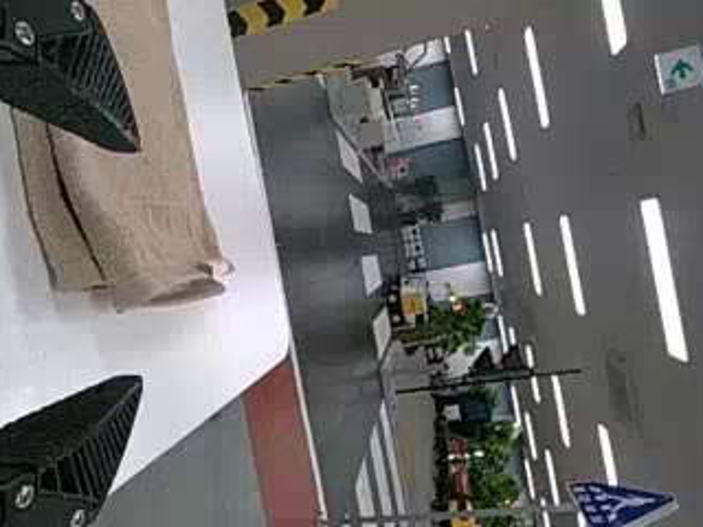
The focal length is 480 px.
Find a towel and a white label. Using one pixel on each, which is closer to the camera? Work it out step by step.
Towel: pixel (115, 203), depth: about 30.6 cm
White label: pixel (679, 64), depth: about 265.6 cm
Comparison: 30.6 < 265.6
Answer: towel
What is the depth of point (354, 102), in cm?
731.6
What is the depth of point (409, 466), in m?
7.18
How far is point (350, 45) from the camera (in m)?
2.66
